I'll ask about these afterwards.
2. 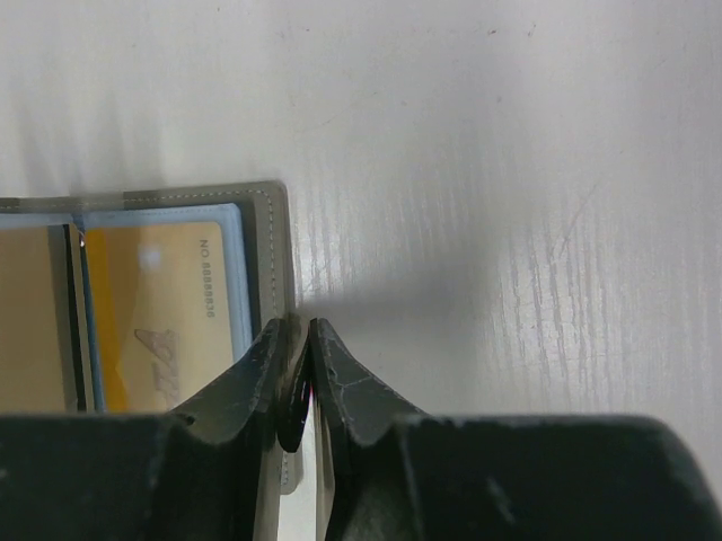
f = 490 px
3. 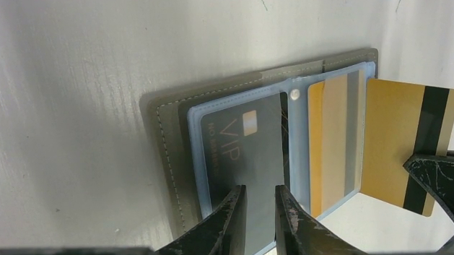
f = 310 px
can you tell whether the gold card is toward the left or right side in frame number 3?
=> Right.
